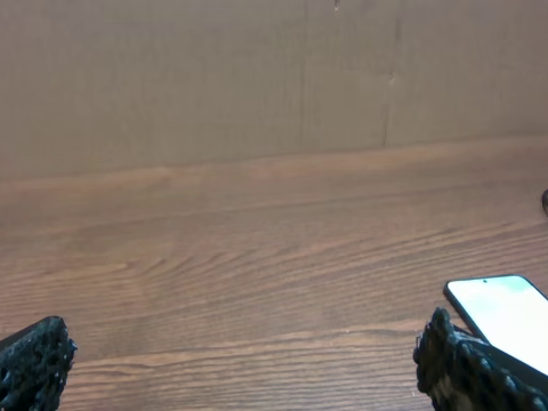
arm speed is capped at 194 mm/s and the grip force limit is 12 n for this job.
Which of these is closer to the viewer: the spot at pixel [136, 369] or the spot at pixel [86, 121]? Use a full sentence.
Weighing the spot at pixel [136, 369] against the spot at pixel [86, 121] for camera distance, the nearer is the spot at pixel [136, 369].
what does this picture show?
a brown wood-grain surface in front of a tan backdrop, with black textured gripper fingers at the bottom and a dark-edged flat object with a pale, bright face on the right.
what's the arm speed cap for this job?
the arm speed is capped at 194 mm/s.
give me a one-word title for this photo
tabletop
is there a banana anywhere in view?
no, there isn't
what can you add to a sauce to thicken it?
a cornstarch slurry
